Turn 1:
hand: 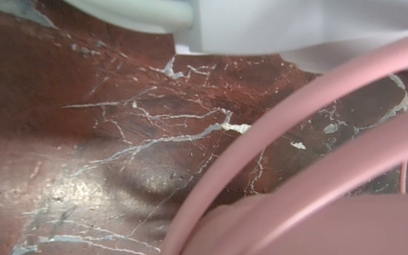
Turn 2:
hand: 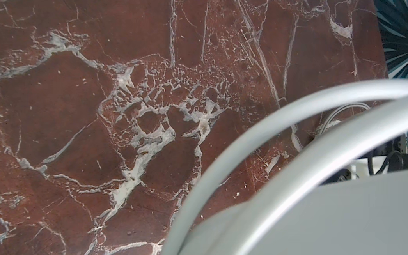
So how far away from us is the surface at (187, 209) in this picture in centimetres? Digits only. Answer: 8.5
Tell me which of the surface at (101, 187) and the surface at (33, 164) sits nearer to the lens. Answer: surface at (33, 164)
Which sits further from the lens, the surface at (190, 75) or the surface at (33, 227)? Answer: surface at (190, 75)
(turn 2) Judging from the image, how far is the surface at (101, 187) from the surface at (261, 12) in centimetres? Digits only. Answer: 30.2
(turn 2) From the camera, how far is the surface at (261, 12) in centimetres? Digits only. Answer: 38.5
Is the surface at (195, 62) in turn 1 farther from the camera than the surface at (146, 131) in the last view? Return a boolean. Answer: false
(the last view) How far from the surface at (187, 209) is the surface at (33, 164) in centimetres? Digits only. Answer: 17.6
